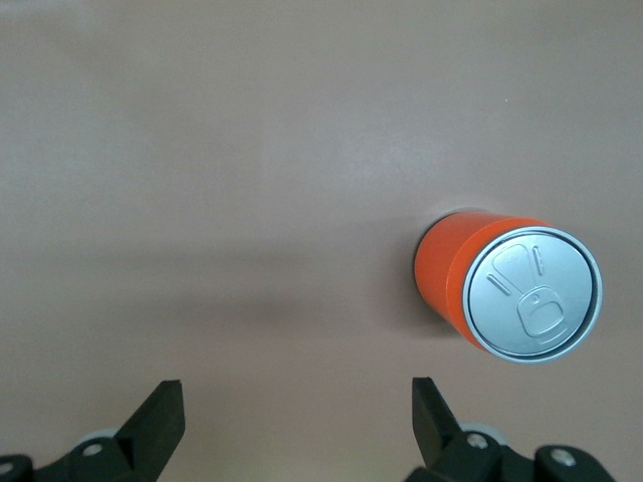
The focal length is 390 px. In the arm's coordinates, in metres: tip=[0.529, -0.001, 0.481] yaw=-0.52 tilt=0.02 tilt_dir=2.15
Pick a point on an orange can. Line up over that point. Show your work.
Orange can: at (512, 280)
Where the gripper would land: (320, 247)
Gap right in the picture ≈ 0.225 m
Gap up in the picture ≈ -0.018 m
Picture right, in the arm's axes = (cos(yaw), sin(yaw)) = (cos(-0.52), sin(-0.52)) = (0.868, -0.497)
Picture up, in the arm's axes = (-sin(yaw), cos(yaw)) = (0.497, 0.868)
Move = gap right × picture right + gap up × picture up = 0.225 × (0.868, -0.497) + (-0.018) × (0.497, 0.868) = (0.186, -0.127) m
New position = tip + move = (0.529, -0.001) + (0.186, -0.127) = (0.715, -0.128) m
Distance to move = √(0.186² + (-0.127)²) = 0.225 m
Lined up already (within 0.02 m)? 0.225 ≥ 0.02, so no
